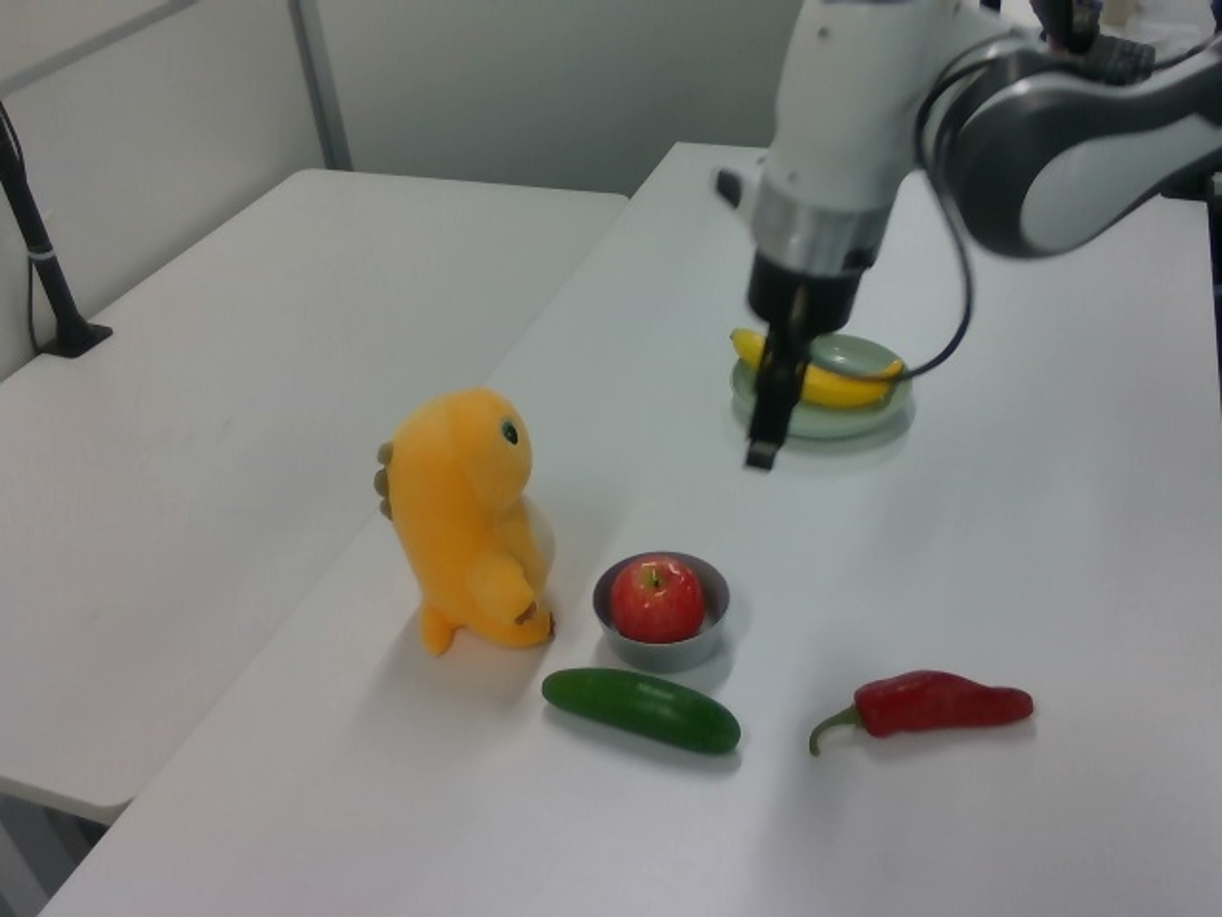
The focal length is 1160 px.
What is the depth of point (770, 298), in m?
0.785
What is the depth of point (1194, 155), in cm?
65.3
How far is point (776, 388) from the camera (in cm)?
78.6
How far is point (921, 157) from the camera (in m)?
0.732
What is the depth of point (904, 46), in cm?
65.3
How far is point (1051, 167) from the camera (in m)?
0.625
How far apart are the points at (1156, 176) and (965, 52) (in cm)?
13.2
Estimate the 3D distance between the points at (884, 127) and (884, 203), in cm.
5.9
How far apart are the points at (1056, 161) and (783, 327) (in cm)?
21.9
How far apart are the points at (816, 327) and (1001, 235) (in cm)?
15.7
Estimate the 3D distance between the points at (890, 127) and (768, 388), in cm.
18.9
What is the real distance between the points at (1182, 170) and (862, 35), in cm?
19.8
